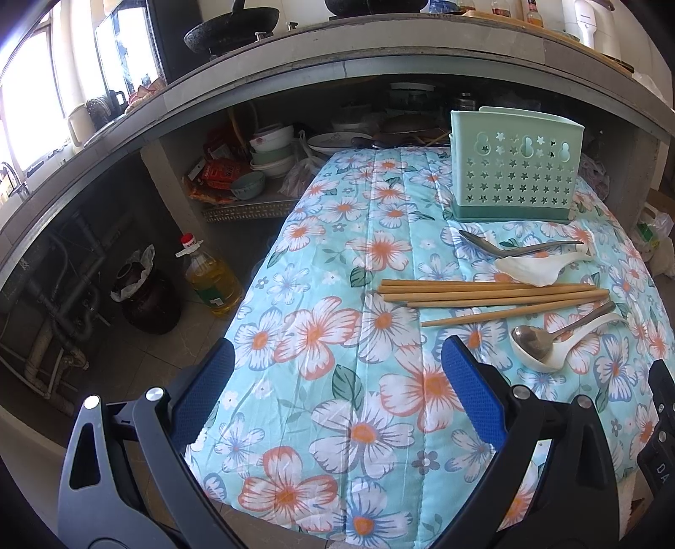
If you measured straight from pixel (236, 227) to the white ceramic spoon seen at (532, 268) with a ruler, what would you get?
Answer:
95.7cm
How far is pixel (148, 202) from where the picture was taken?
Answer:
89.6cm
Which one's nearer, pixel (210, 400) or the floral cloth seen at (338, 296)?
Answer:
Pixel (210, 400)
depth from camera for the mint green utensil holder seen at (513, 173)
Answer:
25.1cm
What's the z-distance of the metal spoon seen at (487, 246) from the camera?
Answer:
25.6cm
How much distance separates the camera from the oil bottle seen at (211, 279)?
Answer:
79.3cm
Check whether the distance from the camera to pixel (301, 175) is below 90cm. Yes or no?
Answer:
Yes
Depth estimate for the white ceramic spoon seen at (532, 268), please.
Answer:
22.1cm
